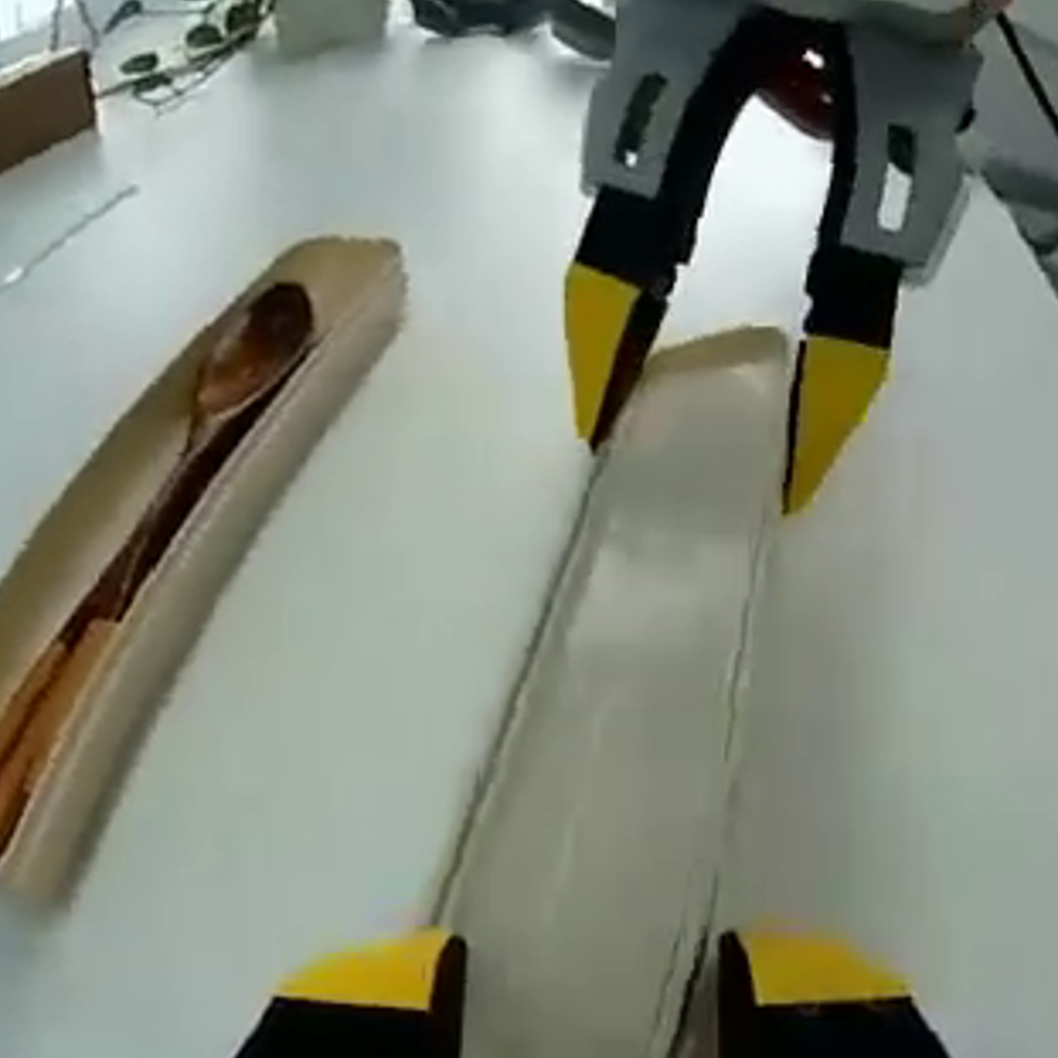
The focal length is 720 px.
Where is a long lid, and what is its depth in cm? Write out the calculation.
Pixel: (637, 702)
Opposite edges: (490, 768), (730, 834)
Span in pixels = sqrt((730 - 490)**2 + (834 - 768)**2) = 249 px
Real span ~ 5.1 cm
Depth = focal length * real span / span in pixels = 720 * 5.1 / 249 = 14.7 cm
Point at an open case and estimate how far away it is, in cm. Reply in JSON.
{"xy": [151, 549], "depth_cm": 15.8}
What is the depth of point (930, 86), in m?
0.124
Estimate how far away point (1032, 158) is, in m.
1.066
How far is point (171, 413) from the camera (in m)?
0.184
